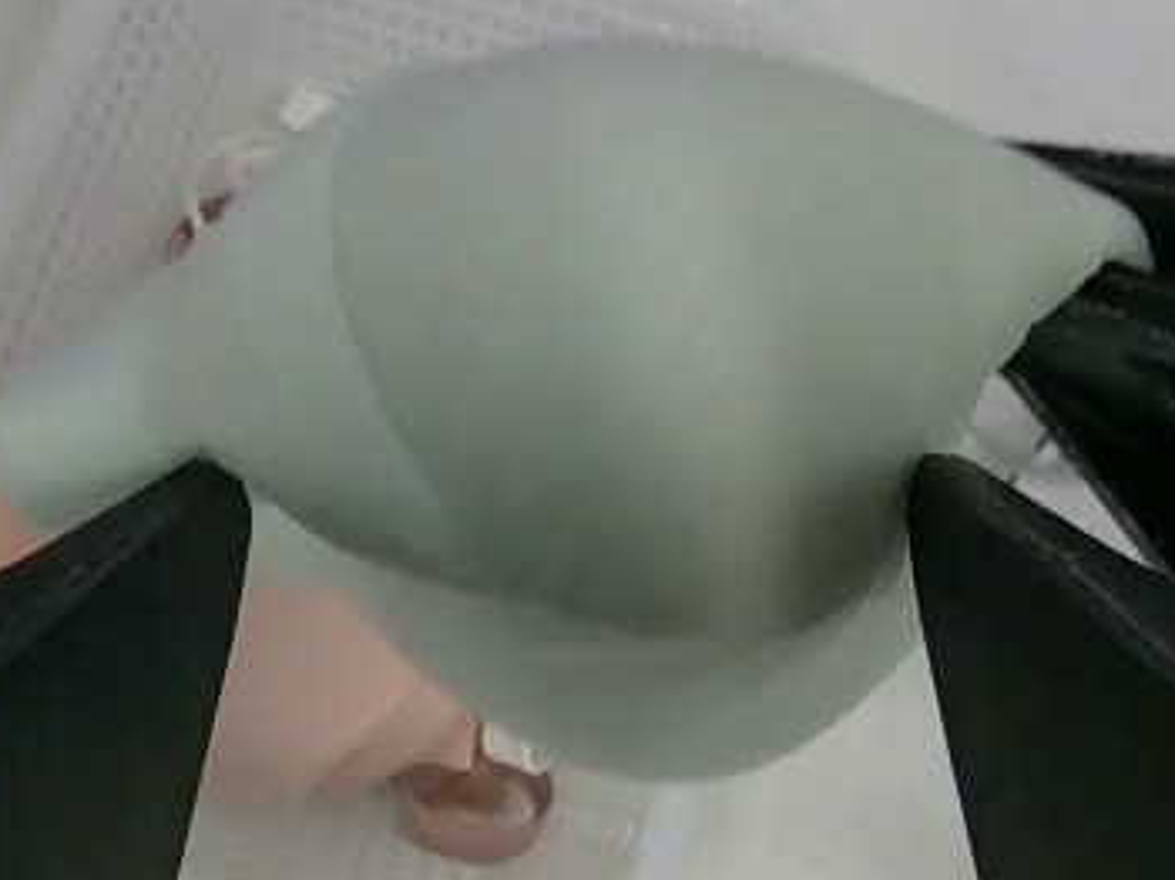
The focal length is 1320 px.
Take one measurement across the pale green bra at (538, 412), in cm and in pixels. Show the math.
Physical size ≈ 8.0 cm
Opposite edges: (427, 669), (700, 44)
Size in pixels = √((700 - 427)² + (669 - 44)²) = 682 px
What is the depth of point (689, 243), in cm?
13.9
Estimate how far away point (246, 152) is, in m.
0.53
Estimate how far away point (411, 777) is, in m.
0.44
